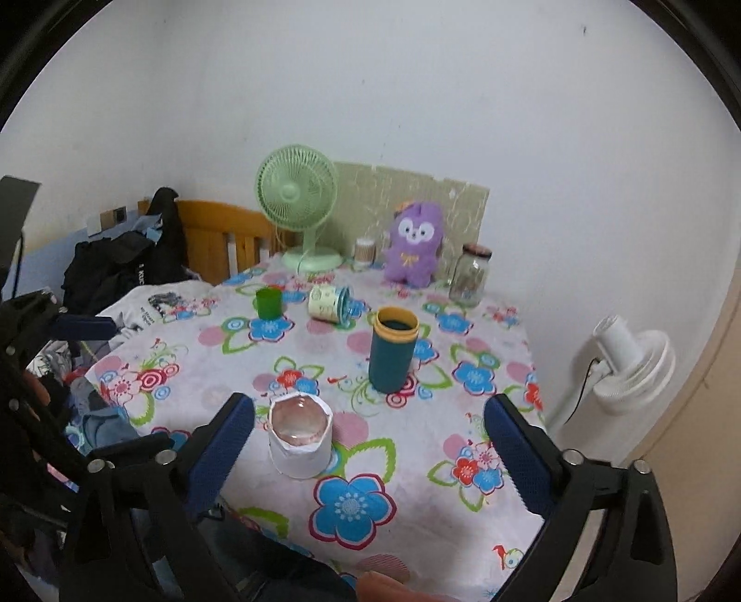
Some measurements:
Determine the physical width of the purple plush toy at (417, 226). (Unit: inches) Around 4.9 inches.
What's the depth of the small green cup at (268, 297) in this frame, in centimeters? Around 53.6 centimeters.
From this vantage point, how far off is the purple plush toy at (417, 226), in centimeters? Around 69.5 centimeters.
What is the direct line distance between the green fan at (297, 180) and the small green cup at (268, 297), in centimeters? Around 28.1 centimeters.
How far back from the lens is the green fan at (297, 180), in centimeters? Around 58.8 centimeters.
